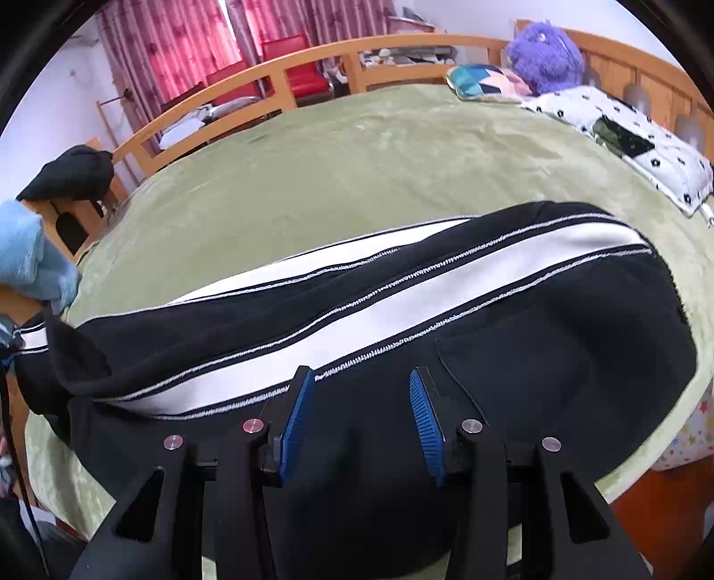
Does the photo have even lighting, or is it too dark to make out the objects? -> The room is bright and fairly evenly lit, so the objects are easy to make out.
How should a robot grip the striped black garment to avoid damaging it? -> Pinch a fabric fold gently and lift slowly.
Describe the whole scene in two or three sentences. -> A black garment with white stripes lies across a bed with a pale green cover, with two black grippers with blue pads in front of it. Pillows and a fluffy purple item sit near the wooden headboard, and a light blue cloth and a dark bundle are at the left edge. Behind the bed are red chairs and pinkish patterned curtains.
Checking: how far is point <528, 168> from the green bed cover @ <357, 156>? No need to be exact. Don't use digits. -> Three hundred seven millimetres
